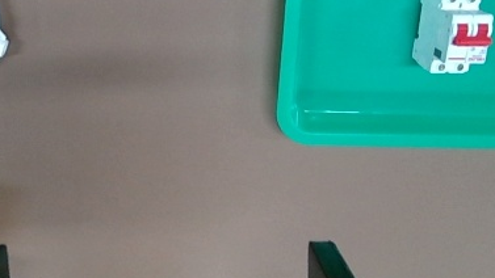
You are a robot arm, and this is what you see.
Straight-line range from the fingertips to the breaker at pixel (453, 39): 0.37 metres.
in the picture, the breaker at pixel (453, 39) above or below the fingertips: Above.
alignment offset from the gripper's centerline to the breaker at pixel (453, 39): 0.24 metres right, 0.05 metres up.
